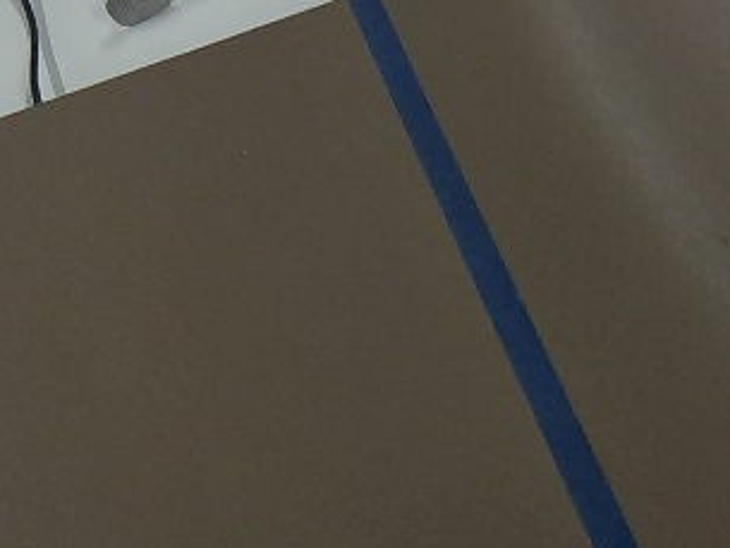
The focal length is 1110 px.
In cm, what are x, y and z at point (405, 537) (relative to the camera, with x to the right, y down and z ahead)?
(1.0, 6.7, 28.7)

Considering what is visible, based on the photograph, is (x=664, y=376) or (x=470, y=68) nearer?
(x=664, y=376)

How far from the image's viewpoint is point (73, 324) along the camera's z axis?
1.084 feet

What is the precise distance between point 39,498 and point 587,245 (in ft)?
0.55

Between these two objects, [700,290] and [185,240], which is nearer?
[700,290]

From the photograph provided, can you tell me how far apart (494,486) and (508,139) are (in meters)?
0.11

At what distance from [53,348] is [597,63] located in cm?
18.7

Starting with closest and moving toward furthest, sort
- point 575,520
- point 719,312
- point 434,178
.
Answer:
1. point 575,520
2. point 719,312
3. point 434,178

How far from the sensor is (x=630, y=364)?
0.30m

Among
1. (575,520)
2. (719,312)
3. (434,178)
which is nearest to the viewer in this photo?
(575,520)

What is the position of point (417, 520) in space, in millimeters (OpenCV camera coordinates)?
(14, 63, 288)

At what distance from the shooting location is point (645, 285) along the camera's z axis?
0.31 metres

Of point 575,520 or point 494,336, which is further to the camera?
point 494,336

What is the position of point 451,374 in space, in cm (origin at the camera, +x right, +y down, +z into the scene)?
(2.4, 2.7, 30.5)

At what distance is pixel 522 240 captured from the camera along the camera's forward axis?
32.1cm

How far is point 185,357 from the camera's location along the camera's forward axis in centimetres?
32.0

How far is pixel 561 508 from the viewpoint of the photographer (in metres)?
0.28

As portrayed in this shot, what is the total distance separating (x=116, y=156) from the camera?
0.36 m

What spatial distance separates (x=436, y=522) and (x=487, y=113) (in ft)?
0.42

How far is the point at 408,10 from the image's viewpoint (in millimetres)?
366

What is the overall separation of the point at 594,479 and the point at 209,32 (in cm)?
31.3

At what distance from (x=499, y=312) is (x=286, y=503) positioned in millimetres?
79

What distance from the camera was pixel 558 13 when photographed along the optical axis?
14.02 inches
